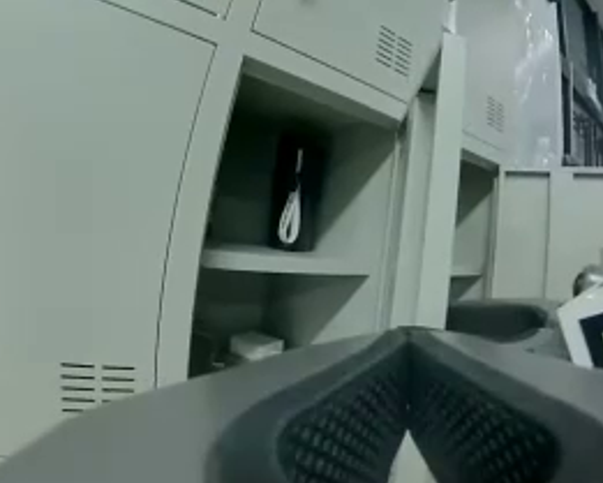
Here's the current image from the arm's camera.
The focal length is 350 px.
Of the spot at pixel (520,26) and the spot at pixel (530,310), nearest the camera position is the spot at pixel (530,310).
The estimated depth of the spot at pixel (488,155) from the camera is 22.7 in.
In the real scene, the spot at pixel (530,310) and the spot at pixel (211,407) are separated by 8.3 in, point to point.
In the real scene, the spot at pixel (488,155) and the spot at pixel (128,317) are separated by 23.9 in, point to point.
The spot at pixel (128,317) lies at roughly 12.9 in from the camera.
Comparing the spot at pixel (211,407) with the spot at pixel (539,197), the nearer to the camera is the spot at pixel (211,407).
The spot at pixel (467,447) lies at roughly 3.2 in from the camera.
